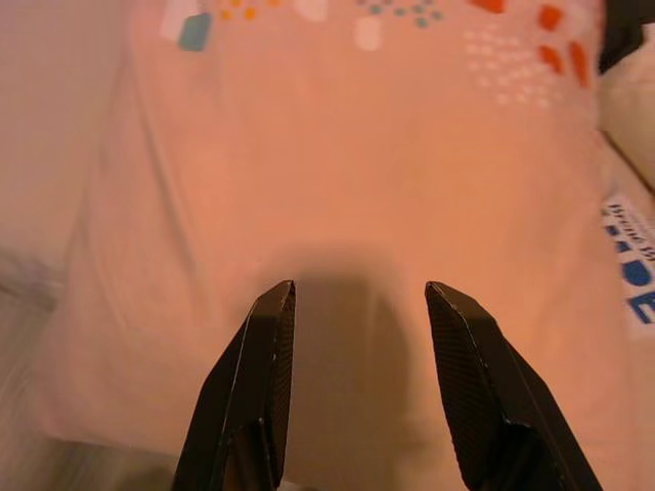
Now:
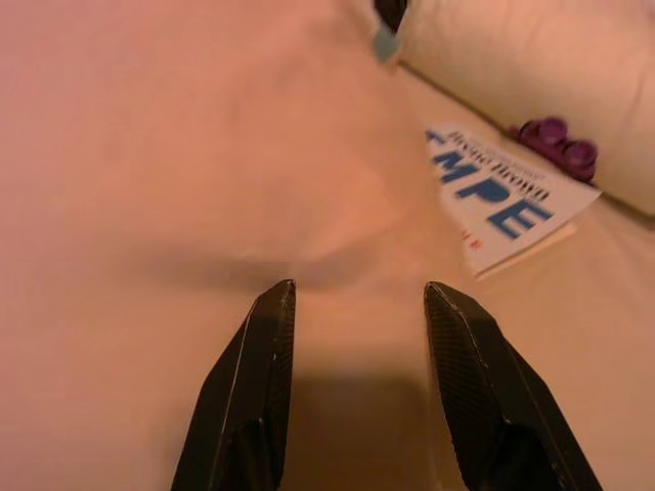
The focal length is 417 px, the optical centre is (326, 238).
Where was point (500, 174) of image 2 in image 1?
[647, 257]
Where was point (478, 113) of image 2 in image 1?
[642, 180]
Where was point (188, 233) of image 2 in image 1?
hidden
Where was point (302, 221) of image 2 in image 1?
[574, 394]
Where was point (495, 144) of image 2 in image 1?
[650, 223]
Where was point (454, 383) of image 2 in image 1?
on the gripper
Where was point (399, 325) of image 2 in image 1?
[615, 462]
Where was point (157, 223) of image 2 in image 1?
hidden
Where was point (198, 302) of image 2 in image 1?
hidden
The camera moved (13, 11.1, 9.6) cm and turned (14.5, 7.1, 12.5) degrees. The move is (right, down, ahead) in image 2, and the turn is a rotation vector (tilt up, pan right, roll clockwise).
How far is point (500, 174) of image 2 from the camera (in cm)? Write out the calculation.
In image 1: (647, 257)
Lens distortion: small
With the camera's turn undone = (647, 257) rotated by (-14.5, -7.1, -12.5) degrees = (585, 297)
Shift in y = 297 − 174 = 123 px
Pixels from centre = 297 − 238 = 59 px
Depth = (focal length × move down − pixels from centre × move ahead) / shift = (417 × 11.1 − 59 × 9.6) / 123 = (4628.7 − 566.4) / 123 = 4062.3 / 123 = 33.0 cm
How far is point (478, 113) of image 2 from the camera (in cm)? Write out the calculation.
In image 1: (642, 180)
Lens distortion: small
With the camera's turn undone = (642, 180) rotated by (-14.5, -7.1, -12.5) degrees = (555, 230)
Shift in y = 230 − 113 = 117 px
Pixels from centre = 230 − 238 = -8 px
Depth = (focal length × move down − pixels from centre × move ahead) / shift = (417 × 11.1 − (-8) × 9.6) / 117 = (4628.7 − (-76.8)) / 117 = 4705.5 / 117 = 40.2 cm
